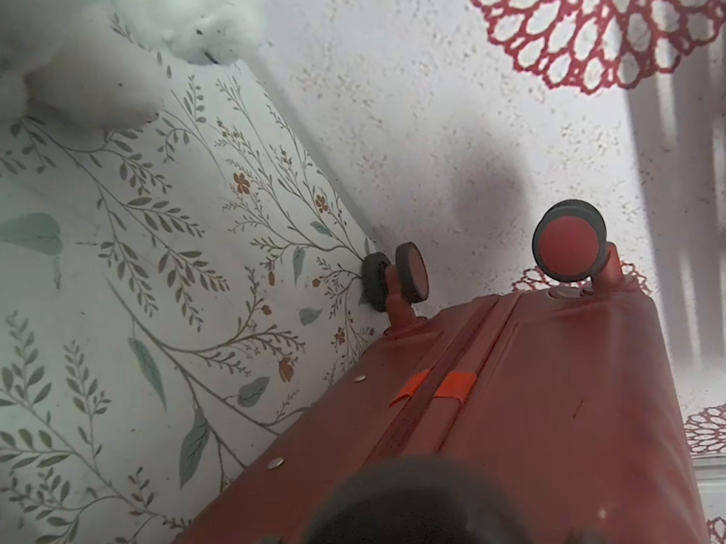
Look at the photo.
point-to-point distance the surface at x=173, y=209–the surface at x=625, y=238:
42 cm.
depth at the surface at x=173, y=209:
30 cm.
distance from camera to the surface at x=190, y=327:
30 cm.
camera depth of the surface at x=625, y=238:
48 cm.
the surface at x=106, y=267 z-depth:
26 cm.
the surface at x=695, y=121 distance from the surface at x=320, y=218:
33 cm.
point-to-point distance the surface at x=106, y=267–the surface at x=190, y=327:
5 cm.
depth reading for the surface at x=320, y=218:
43 cm.
